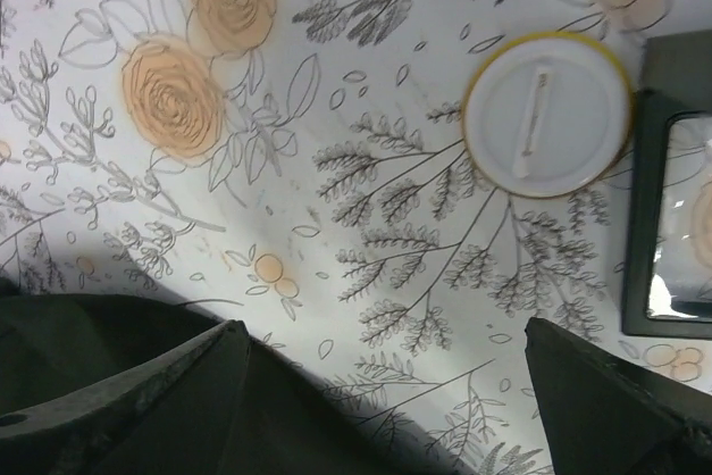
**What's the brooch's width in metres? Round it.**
Edge to edge, the brooch spans 0.04 meters.

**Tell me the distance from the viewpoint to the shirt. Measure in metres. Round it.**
Seen from the camera, the shirt lies at a depth of 0.20 meters.

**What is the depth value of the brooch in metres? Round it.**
Along the camera's viewing axis, the brooch is 0.13 meters out.

